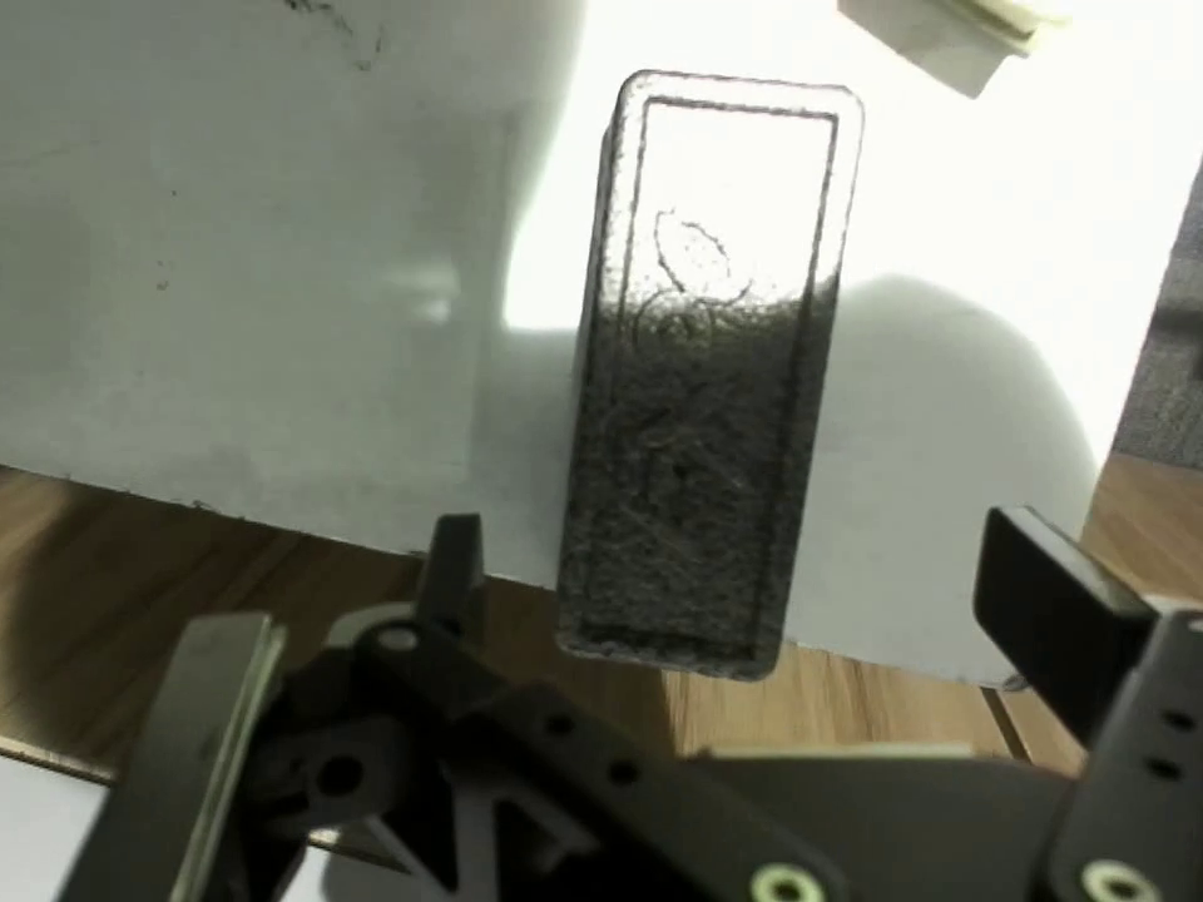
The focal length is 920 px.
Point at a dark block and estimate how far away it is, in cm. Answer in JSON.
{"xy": [697, 401], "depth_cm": 20.3}
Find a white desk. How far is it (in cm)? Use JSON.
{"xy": [208, 315], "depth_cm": 23.3}
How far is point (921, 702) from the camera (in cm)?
54.0
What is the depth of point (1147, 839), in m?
0.073
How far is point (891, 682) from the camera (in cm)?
55.2
